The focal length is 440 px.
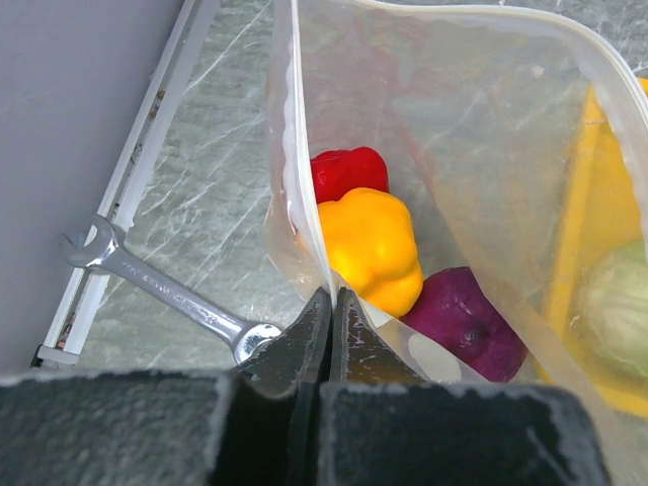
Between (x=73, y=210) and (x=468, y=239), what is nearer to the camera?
(x=468, y=239)

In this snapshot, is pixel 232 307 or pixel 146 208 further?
pixel 146 208

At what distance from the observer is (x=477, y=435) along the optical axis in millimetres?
31

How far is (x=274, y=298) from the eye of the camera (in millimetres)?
363

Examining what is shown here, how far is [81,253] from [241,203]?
5.60 inches

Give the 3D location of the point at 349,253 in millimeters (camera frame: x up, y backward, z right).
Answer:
(-6, -233, 14)

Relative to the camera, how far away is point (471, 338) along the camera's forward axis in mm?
237

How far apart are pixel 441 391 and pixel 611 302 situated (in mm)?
296

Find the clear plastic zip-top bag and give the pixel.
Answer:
(496, 153)

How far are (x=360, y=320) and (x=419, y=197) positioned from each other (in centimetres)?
28.1

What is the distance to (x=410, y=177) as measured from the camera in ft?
1.247

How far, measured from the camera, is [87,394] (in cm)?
3.5

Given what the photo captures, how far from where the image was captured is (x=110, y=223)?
1.296 ft

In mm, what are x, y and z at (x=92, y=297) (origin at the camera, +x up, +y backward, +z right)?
(-46, -387, -197)

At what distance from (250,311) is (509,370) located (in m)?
0.206

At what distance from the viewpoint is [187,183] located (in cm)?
40.0

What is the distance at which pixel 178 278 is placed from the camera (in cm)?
37.6

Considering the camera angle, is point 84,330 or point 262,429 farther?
point 84,330
